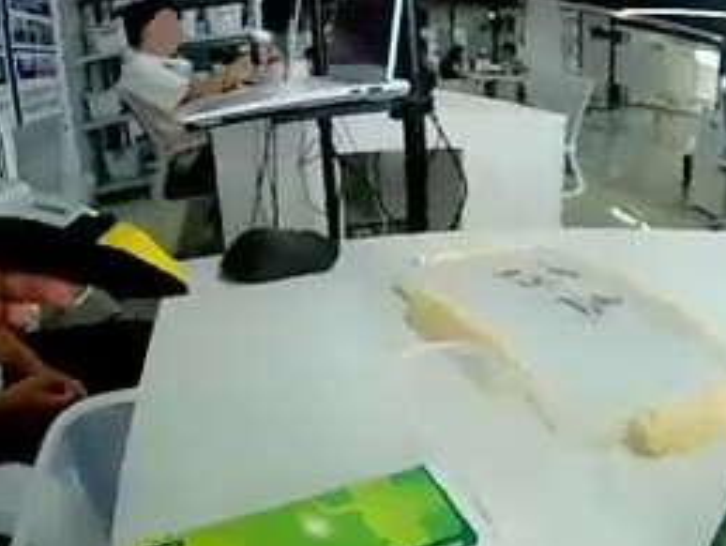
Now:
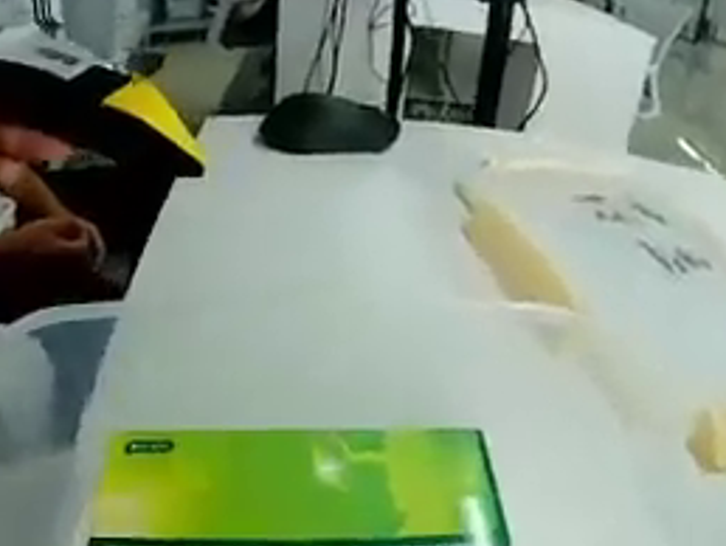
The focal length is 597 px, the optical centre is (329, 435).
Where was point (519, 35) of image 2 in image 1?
[434, 143]
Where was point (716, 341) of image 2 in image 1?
[635, 362]
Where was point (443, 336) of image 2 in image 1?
[401, 406]
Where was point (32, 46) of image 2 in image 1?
[27, 202]
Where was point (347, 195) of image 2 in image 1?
[304, 311]
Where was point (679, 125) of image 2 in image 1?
[608, 194]
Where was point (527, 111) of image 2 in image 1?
[456, 211]
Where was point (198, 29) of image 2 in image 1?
[141, 186]
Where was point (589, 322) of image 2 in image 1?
[521, 370]
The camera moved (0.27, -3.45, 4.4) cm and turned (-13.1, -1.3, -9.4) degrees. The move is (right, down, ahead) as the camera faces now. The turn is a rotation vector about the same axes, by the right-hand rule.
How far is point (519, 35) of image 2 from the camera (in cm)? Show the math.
Same point in image 1: (434, 143)
Lens distortion: too large to triangulate
Estimated depth ≈ 140.1 cm
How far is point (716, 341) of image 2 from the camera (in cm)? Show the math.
Same point in image 1: (635, 362)
Lens distortion: too large to triangulate
Estimated depth ≈ 24.8 cm
